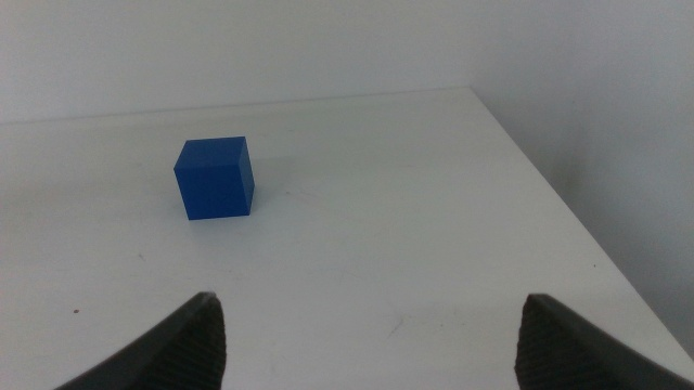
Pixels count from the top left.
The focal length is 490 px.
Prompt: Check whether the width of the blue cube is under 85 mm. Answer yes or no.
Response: yes

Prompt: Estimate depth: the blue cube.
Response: 393 mm

